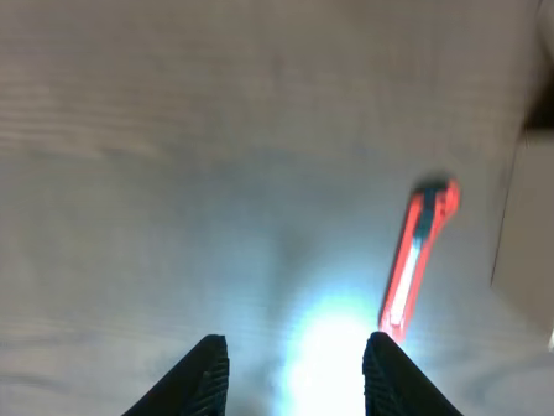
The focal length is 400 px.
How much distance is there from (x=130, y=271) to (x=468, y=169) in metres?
0.33

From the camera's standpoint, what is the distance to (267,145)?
35.8 centimetres

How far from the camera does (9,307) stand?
41.6cm

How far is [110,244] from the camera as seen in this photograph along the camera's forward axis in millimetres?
391

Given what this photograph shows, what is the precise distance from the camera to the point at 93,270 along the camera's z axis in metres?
0.40

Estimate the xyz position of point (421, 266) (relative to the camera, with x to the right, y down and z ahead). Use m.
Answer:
(0.130, 0.053, 0.356)

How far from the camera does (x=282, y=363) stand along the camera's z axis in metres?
0.39

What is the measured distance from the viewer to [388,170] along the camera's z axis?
34.9 centimetres

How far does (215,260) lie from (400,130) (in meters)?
0.20

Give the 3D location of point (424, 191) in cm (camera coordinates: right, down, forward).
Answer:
(12.9, -1.4, 34.6)

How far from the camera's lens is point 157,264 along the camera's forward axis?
1.274 ft

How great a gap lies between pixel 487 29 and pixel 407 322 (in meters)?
0.26

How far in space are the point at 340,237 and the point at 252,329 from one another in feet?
0.41

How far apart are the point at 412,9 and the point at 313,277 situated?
9.63 inches

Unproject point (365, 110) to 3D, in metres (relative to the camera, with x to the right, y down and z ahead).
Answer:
(0.076, -0.083, 0.343)

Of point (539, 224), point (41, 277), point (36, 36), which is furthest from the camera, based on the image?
point (41, 277)

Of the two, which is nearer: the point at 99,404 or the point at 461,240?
the point at 461,240

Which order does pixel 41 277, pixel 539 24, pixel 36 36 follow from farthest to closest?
1. pixel 41 277
2. pixel 36 36
3. pixel 539 24

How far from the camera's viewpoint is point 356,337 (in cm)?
37.7

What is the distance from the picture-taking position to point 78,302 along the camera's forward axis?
406 mm

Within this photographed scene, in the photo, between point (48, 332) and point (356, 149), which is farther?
point (48, 332)

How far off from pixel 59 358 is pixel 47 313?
0.163 feet
